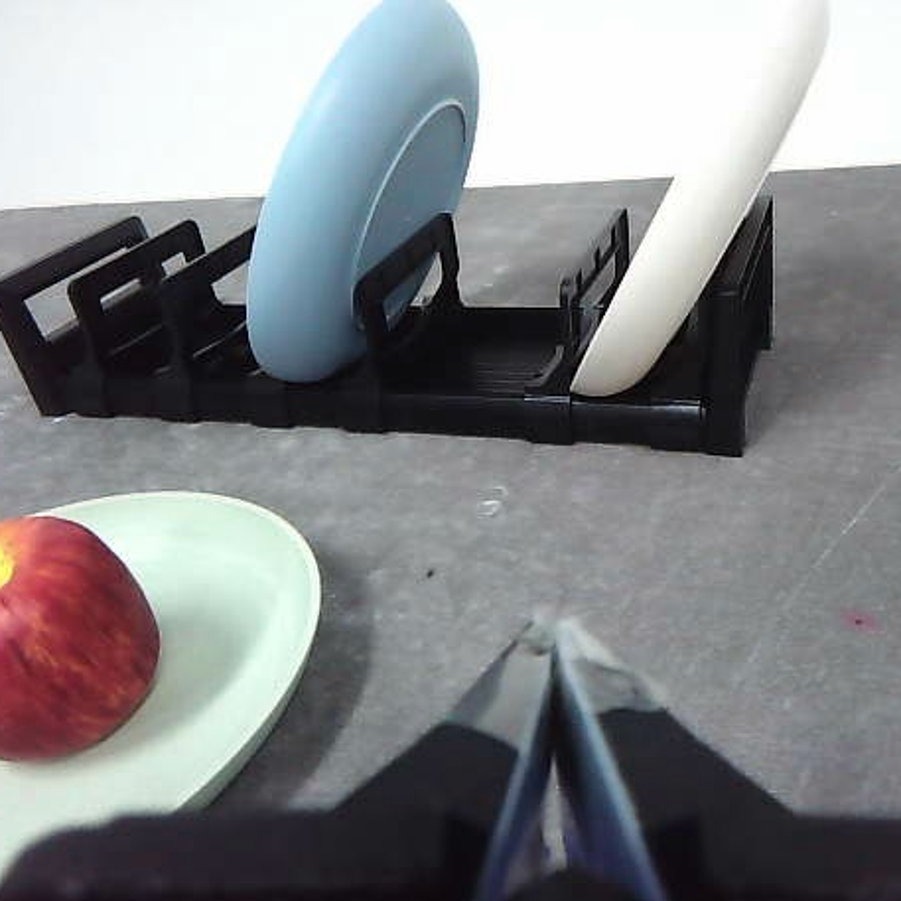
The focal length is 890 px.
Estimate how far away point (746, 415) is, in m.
0.42
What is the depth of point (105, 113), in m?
0.87
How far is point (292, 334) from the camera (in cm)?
40.0
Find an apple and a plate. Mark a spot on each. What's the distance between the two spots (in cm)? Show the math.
Apple: at (34, 655), depth ≈ 25.4 cm
Plate: at (227, 572), depth ≈ 35.8 cm
Gap in the image plane ≈ 2.0 cm
Depth gap = 35.8 − 25.4 = 10.4 cm
Distance = √(gap in the image plane² + depth gap²) = √(2.0² + 10.4²) = 10.6 cm
